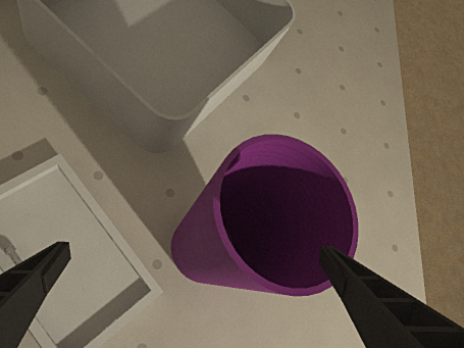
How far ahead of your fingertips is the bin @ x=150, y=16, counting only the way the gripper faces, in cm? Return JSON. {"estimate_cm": 21.0}
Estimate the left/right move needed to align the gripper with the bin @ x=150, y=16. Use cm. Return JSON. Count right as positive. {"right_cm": -4.2}
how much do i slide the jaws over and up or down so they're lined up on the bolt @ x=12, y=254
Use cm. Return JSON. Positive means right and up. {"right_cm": -11.0, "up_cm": -3.4}
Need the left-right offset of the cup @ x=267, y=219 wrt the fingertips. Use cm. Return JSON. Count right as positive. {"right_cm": 4.5}
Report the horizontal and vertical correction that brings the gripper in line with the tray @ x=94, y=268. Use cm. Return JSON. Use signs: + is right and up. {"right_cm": -6.6, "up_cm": -5.1}
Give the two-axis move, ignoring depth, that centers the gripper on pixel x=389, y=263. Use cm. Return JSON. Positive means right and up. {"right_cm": 17.2, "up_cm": -9.4}
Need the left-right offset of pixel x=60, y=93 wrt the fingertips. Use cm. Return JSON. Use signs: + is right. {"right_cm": -10.2}
